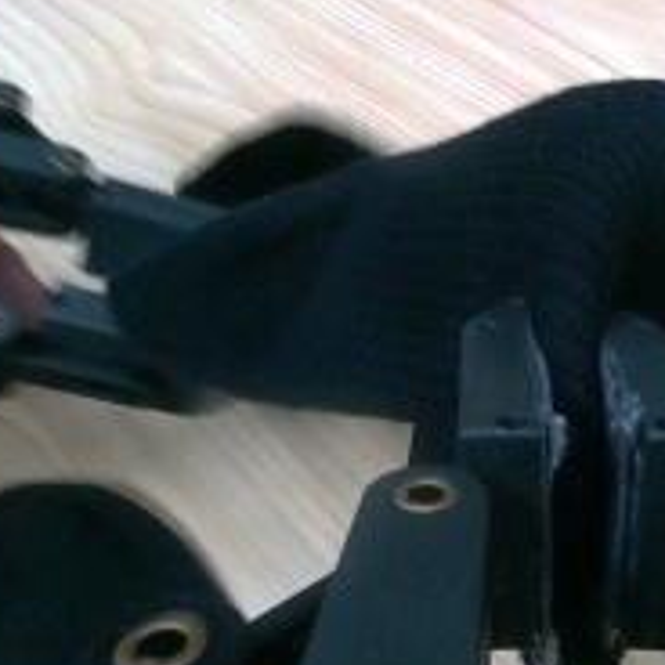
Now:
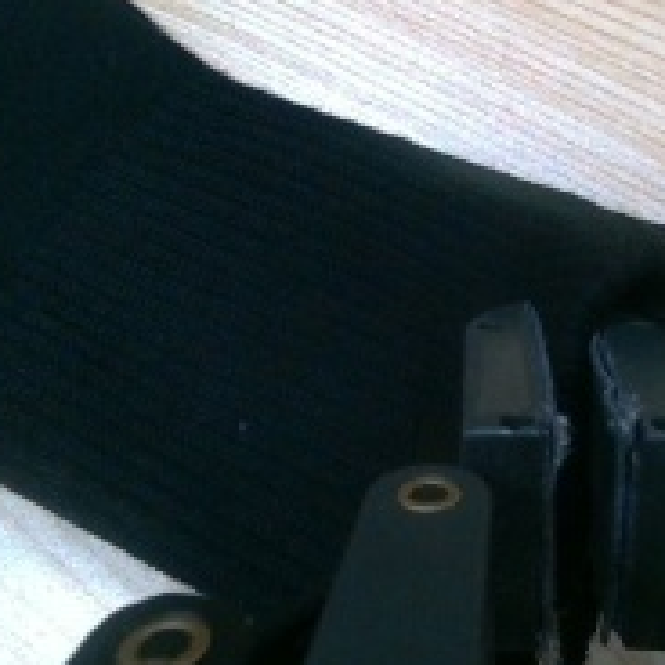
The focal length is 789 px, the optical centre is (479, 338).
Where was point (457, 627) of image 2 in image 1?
on the gripper
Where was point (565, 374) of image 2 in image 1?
on the gripper
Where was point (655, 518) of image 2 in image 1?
on the gripper
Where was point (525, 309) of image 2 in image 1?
on the gripper
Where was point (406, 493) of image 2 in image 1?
on the gripper
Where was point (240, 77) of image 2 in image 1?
out of view
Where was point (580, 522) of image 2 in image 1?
on the gripper
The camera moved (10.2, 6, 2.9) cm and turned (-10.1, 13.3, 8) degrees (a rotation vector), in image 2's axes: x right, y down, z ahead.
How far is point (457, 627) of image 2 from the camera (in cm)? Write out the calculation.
In image 1: it moves with the camera, so can't triangulate
Depth ≈ 5.6 cm
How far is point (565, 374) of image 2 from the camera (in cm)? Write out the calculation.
In image 1: it moves with the camera, so can't triangulate
Depth ≈ 9.4 cm
